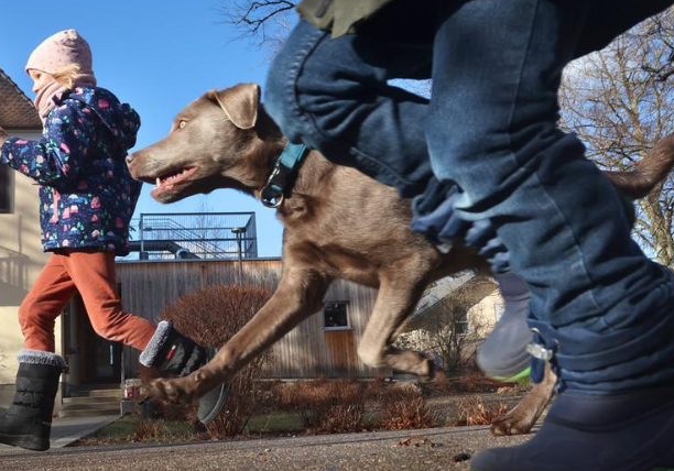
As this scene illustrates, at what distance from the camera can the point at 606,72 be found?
58.8 ft

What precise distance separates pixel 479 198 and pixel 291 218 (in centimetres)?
167

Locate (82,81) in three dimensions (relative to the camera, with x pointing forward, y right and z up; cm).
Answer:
(401, -140, 84)

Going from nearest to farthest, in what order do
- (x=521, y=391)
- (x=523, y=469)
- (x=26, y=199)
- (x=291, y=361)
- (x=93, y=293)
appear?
1. (x=523, y=469)
2. (x=93, y=293)
3. (x=521, y=391)
4. (x=26, y=199)
5. (x=291, y=361)

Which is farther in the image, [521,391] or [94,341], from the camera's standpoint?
[94,341]

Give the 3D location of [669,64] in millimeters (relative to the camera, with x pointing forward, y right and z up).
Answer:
(15618, 6873, 3546)

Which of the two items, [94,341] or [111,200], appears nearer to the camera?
[111,200]

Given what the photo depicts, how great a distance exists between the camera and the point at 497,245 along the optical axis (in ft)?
4.84

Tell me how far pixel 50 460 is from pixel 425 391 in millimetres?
10889

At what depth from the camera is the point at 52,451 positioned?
6.15 m

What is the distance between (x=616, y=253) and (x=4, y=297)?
61.6 feet

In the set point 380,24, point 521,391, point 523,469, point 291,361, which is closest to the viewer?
point 523,469

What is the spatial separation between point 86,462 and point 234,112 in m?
1.67

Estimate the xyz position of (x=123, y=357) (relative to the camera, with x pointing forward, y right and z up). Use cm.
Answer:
(1868, -546, -312)

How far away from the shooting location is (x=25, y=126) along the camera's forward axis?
58.5 feet

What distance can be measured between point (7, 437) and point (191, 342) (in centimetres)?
103

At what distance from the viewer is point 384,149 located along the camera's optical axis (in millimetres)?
1744

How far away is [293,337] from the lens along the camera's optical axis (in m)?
21.8

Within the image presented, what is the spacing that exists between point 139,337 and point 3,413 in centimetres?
82

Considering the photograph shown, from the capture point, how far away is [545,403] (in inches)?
127

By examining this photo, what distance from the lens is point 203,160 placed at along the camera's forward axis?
11.8 ft

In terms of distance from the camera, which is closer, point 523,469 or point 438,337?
point 523,469

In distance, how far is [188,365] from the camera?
346 cm
